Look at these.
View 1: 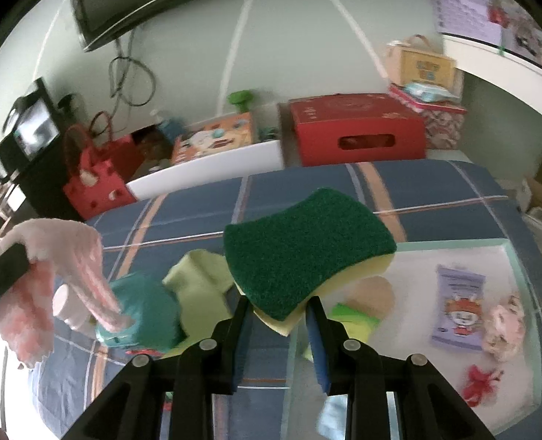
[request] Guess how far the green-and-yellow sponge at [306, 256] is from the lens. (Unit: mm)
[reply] 120
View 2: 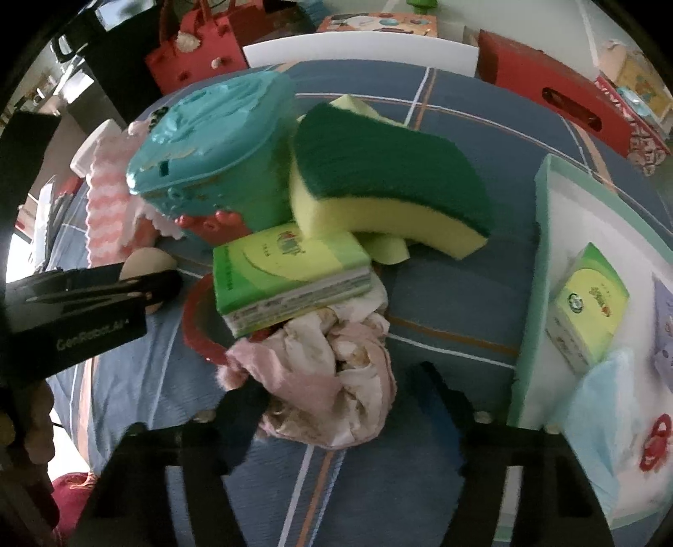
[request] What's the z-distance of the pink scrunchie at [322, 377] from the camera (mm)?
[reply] 95
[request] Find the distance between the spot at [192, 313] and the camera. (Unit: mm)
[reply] 128
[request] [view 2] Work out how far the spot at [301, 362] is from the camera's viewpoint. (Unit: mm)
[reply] 96
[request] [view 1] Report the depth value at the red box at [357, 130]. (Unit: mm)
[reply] 468
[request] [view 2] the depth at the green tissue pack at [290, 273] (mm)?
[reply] 97
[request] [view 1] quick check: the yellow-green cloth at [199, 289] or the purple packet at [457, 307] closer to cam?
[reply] purple packet
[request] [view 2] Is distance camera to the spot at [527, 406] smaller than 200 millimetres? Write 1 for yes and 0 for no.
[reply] 1
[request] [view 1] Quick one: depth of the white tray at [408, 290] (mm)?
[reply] 211
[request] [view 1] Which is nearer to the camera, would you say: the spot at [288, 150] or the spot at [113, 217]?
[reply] spot at [113, 217]
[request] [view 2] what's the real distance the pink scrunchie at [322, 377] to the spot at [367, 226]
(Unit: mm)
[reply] 64
